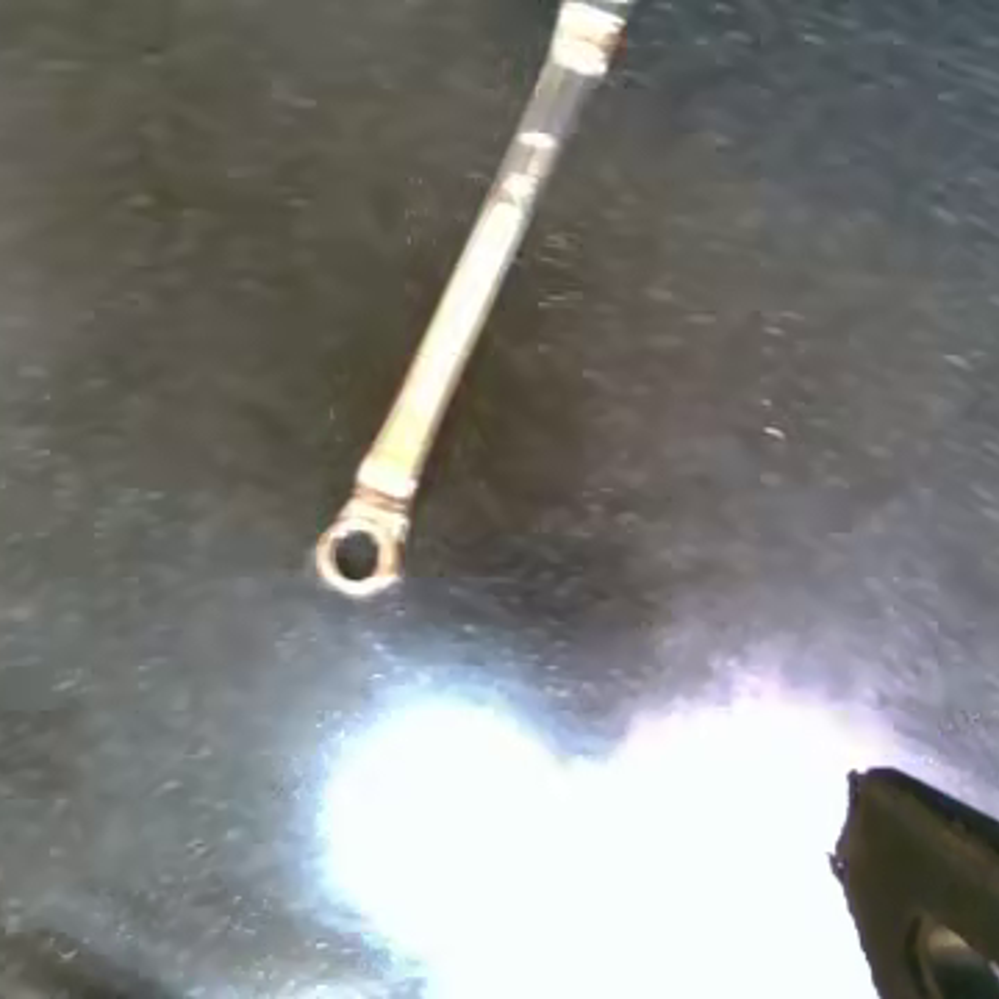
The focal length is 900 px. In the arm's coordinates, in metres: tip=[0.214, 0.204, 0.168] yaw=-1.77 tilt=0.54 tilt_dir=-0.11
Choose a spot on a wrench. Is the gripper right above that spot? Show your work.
Wrench: at (364, 536)
Where the gripper would land: (457, 666)
Offset right in the image ≈ -0.027 m
Offset up in the image ≈ 0.037 m
Image right, in the arm's axes = (cos(yaw), sin(yaw)) = (cos(-1.77), sin(-1.77)) = (-0.198, -0.980)
Image up, in the arm's axes = (-sin(yaw), cos(yaw)) = (0.980, -0.198)
Move = offset right · image right + offset up · image up = -0.027 · (-0.198, -0.980) + 0.037 · (0.980, -0.198) = (0.042, 0.019) m
Goal = tip + move = (0.214, 0.204) + (0.042, 0.019) = (0.256, 0.223) m
Distance to move = √(0.042² + 0.019²) = 0.046 m
Lined up (within 0.02 m)? 0.046 ≥ 0.02, so no
